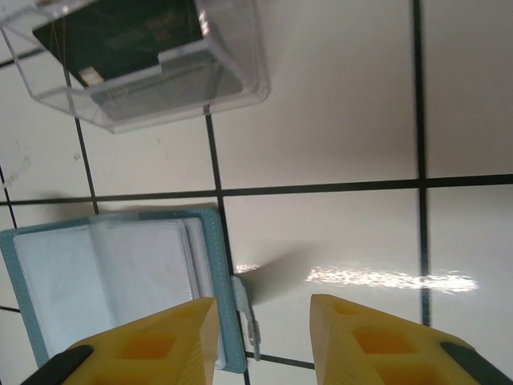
[request] lateral offset of the card holder at x=121, y=272 from the gripper fingers?
[reply] 89 millimetres left
[request] Along the gripper's forward direction, how far do the fingertips have left to the card holder at x=121, y=272?
[reply] About 90 millimetres
